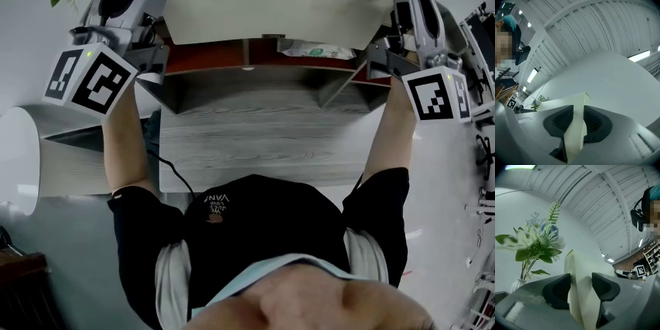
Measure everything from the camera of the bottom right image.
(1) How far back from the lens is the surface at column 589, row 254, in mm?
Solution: 523 millimetres.
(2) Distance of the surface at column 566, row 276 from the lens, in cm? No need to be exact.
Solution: Approximately 7 centimetres.
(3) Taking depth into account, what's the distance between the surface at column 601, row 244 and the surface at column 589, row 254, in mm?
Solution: I'd say 1995 millimetres.
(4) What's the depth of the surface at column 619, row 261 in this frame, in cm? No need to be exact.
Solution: Looks like 386 centimetres.
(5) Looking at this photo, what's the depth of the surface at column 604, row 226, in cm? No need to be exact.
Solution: Close to 150 centimetres.
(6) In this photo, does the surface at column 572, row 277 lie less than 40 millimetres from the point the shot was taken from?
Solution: No
